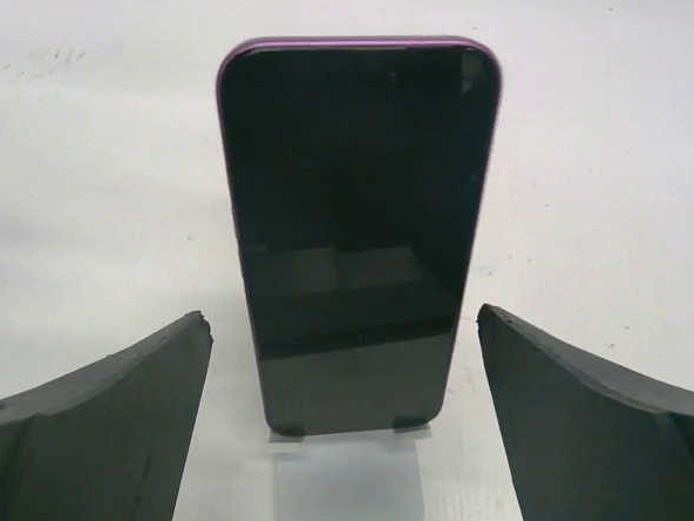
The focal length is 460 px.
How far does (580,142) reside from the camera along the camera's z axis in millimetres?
345

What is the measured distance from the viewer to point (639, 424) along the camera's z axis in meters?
0.07

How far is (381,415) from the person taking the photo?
188 millimetres

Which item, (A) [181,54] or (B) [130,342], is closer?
(B) [130,342]

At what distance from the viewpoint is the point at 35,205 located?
11.54 inches

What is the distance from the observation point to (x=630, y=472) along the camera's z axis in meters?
0.07

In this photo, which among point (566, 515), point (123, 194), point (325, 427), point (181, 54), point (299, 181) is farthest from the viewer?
point (181, 54)

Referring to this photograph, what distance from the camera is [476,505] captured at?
8.23 inches

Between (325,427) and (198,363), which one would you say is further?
(325,427)

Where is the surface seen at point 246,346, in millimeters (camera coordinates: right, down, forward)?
(-54, 47, 247)

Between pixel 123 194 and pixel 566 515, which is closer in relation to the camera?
pixel 566 515

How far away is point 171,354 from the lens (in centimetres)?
11.6

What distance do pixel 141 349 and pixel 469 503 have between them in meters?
0.17

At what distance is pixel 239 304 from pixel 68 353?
3.63 inches

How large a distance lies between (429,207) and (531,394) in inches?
2.26

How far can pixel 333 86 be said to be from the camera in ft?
0.37

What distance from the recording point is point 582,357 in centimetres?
9.9

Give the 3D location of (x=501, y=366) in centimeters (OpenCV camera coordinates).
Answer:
(4.3, 3.0, 12.8)

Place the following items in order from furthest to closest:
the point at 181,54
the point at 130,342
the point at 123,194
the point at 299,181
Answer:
the point at 181,54, the point at 123,194, the point at 130,342, the point at 299,181

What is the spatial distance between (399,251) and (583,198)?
0.23m

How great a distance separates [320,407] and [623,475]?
12.6 cm

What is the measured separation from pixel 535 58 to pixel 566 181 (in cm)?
14.7

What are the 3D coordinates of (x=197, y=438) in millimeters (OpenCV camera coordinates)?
(-73, 86, 221)
